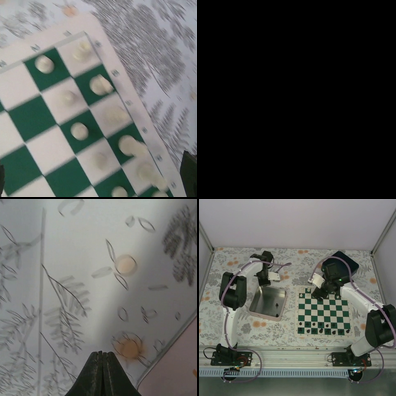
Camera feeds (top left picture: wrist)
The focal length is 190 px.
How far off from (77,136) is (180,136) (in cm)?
12.7

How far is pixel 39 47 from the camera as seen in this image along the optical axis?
20.0 cm

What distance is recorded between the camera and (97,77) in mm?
214

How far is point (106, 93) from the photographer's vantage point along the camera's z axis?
0.215m

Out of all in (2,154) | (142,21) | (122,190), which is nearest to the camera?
(2,154)

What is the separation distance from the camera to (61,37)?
0.207m

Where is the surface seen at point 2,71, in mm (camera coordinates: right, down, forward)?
(-96, -27, 189)

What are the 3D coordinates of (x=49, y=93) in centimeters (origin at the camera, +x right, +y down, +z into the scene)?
(-5.1, -0.6, 19.9)

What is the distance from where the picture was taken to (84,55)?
0.211 meters

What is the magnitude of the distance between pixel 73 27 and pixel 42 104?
0.089 metres

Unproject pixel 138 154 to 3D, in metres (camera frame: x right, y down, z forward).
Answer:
(0.044, 0.063, 0.219)

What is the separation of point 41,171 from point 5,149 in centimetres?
4.1

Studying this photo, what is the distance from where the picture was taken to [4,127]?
0.609 feet

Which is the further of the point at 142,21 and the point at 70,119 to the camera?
the point at 142,21

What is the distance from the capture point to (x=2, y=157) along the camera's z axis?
183 millimetres

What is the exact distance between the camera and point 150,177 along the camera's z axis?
0.719 feet

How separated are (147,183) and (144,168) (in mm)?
20

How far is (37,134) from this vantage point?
0.634ft

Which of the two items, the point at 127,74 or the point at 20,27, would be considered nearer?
the point at 20,27

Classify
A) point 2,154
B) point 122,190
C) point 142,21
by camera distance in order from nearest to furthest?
point 2,154, point 122,190, point 142,21

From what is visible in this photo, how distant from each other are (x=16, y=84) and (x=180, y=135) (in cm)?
19.6

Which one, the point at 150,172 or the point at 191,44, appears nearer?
the point at 150,172
